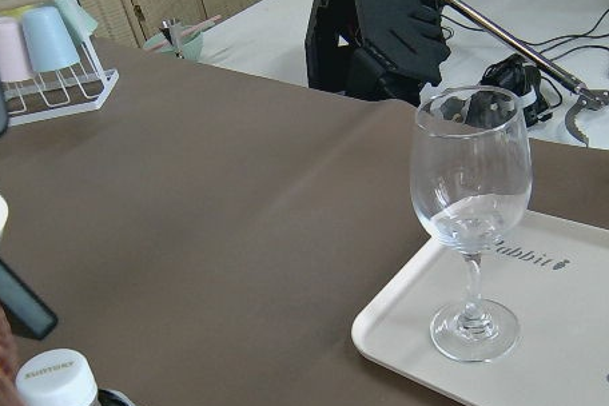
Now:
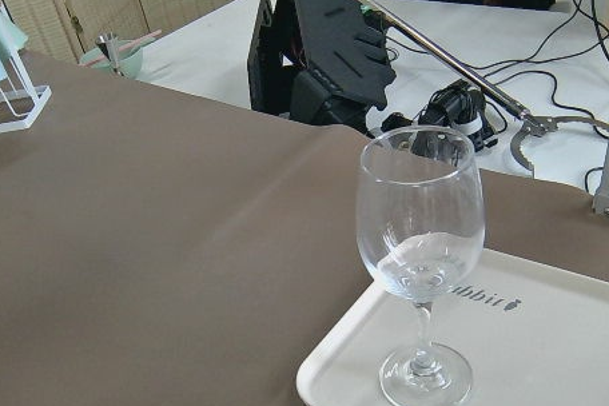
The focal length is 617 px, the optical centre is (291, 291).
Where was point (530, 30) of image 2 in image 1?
[589, 5]
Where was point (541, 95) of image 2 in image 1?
[598, 69]
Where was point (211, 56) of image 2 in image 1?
[268, 39]
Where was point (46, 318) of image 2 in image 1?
[121, 278]
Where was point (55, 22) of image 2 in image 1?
[119, 10]
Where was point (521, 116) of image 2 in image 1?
[577, 90]
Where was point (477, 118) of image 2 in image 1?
[531, 91]
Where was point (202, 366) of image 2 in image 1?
[264, 320]
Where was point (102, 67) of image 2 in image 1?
[165, 52]
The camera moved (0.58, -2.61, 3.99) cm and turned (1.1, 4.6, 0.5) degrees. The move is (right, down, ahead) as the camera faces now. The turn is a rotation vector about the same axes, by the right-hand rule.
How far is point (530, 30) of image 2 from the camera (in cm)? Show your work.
Same point in image 1: (589, 5)
Lens distortion: small
Without the rotation = (589, 5) rotated by (-1.1, -4.6, -0.5) degrees = (526, 26)
Shift in x = 526 - 530 = -4 px, too small to triangulate
Depth ≈ 116.0 cm
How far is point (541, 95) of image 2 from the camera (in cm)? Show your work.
Same point in image 1: (598, 69)
Lens distortion: small
Without the rotation = (598, 69) rotated by (-1.1, -4.6, -0.5) degrees = (535, 87)
Shift in y = 87 - 95 = -8 px, too small to triangulate
Depth ≈ 97.7 cm
